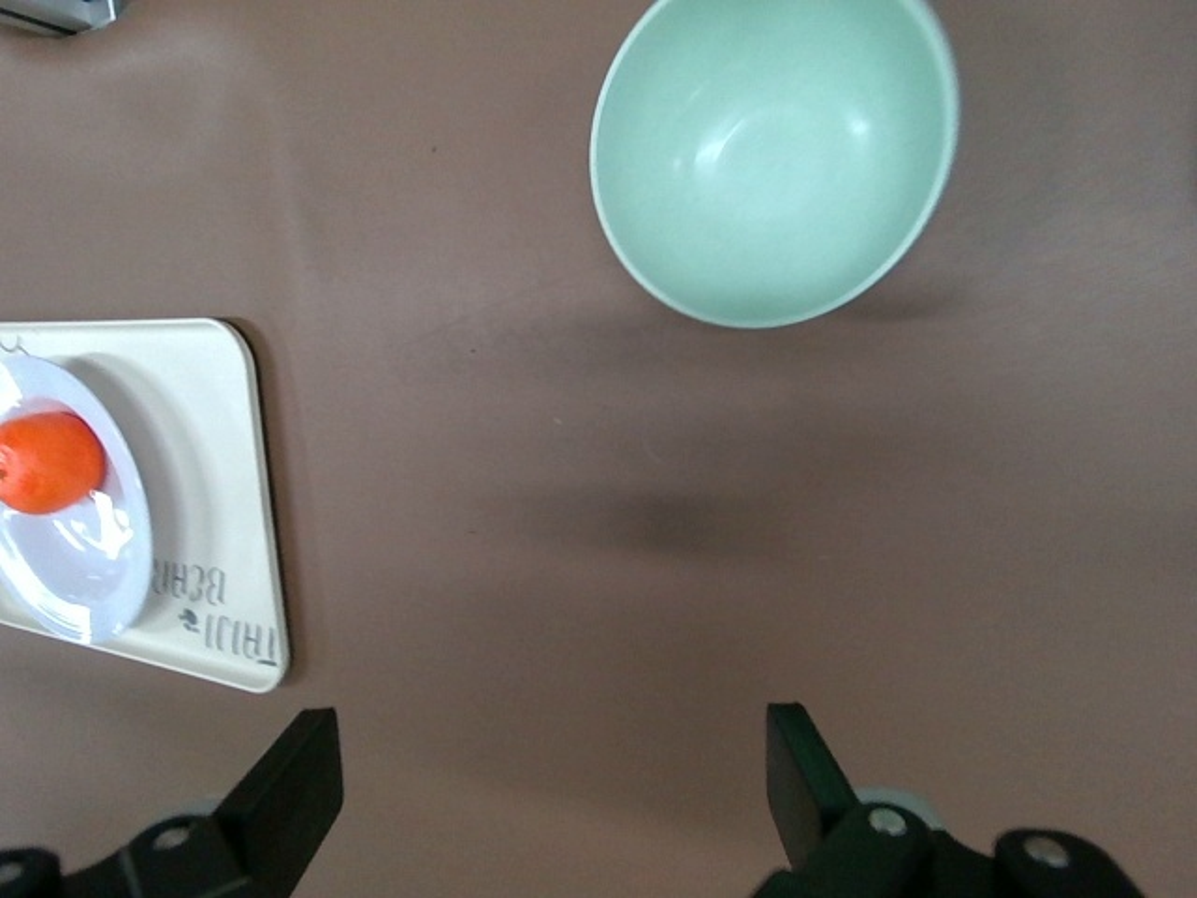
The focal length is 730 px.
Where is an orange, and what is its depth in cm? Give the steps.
Location: (51, 457)
Edge pixels: (53, 412), (53, 511)
Size in pixels = 511 - 412 = 99 px
Real size ≈ 7.2 cm
Depth = focal length * real size / size in pixels = 730 * 7.2 / 99 = 53.1 cm
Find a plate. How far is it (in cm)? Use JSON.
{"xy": [77, 562], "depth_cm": 59.6}
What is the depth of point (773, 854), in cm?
38.5
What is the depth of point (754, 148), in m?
0.311
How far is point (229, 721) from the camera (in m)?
0.559
